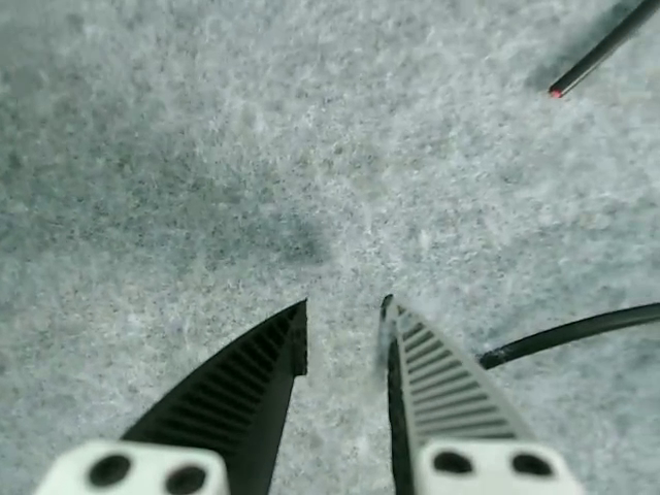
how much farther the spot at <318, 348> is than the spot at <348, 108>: 1.2 inches
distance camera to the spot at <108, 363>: 6.3 inches
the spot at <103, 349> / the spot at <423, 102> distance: 5.0 inches
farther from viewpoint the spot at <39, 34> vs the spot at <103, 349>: The spot at <103, 349>
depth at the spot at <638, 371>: 6.0 inches
